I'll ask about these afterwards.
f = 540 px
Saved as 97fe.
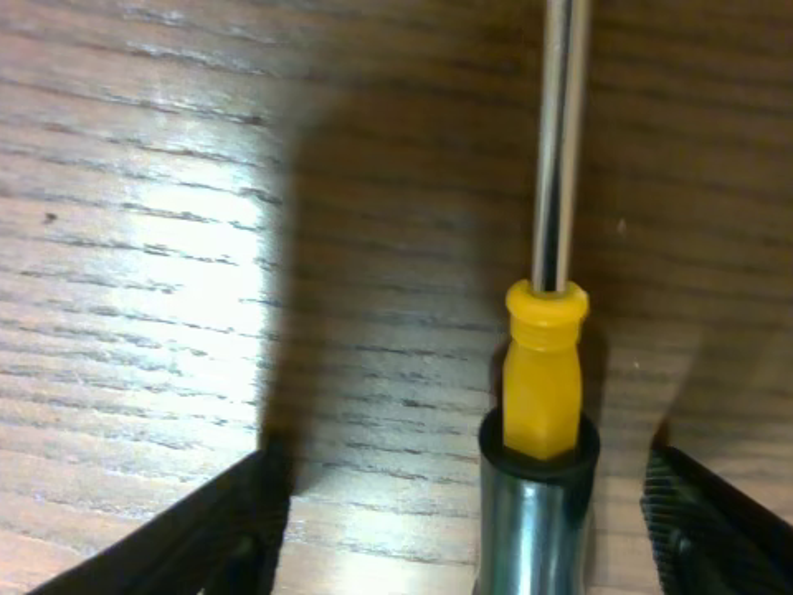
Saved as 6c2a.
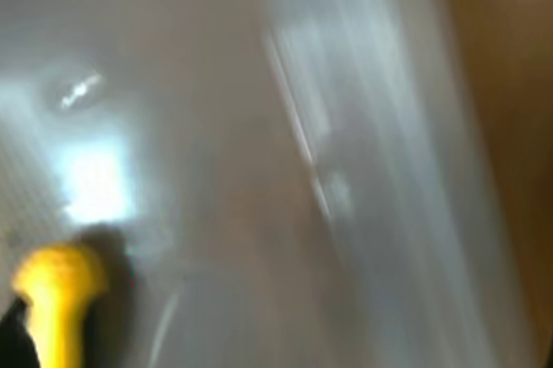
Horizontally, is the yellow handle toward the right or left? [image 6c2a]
left
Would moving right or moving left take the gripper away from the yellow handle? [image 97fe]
left
